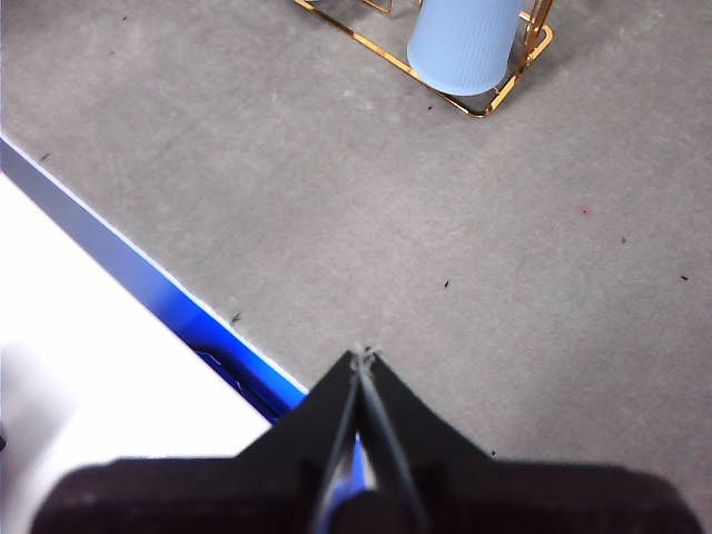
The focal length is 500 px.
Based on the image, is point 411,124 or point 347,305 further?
point 411,124

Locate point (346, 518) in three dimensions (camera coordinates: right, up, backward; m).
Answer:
(-0.003, -0.038, -0.075)

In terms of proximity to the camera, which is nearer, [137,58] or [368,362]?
[368,362]

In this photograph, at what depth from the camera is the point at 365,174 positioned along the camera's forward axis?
0.419 m

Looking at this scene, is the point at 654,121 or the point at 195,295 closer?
the point at 195,295

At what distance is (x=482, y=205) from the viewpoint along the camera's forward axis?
0.411 meters

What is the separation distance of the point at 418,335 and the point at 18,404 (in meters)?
0.285

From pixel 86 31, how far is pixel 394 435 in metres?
0.517

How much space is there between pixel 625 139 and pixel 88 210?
45.0 centimetres

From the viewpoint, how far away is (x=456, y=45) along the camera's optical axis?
359 millimetres

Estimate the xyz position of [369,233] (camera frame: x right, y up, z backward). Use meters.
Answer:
(0.004, 0.026, -0.401)

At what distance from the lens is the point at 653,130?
0.438 m

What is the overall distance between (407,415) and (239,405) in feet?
0.928

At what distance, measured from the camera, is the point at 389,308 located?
380 millimetres

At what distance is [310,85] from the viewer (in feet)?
1.470

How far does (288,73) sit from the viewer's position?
452 mm

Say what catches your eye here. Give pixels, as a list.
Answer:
- blue edge strip (146, 292)

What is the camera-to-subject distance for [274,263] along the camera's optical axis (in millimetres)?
390
